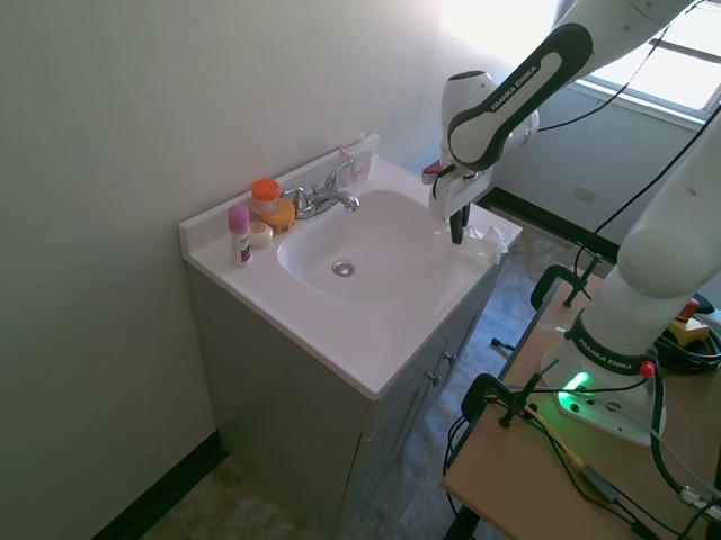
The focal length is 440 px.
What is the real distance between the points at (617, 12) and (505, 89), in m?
0.153
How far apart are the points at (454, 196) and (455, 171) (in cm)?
4.7
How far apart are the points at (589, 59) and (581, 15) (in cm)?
5.5
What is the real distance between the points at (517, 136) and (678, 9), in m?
0.247
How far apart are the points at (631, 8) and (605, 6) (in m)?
0.029
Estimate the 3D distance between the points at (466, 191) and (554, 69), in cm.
32.9
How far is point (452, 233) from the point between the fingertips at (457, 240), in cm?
2.6
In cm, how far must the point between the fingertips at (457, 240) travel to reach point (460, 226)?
4.7
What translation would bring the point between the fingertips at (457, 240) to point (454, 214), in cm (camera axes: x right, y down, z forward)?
-2.0, -5.0, -5.7
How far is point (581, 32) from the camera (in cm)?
55.8
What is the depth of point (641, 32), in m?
0.551
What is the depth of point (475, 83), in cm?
75.7
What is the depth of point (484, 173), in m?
0.933
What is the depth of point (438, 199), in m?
0.836
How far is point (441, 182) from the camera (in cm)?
83.1
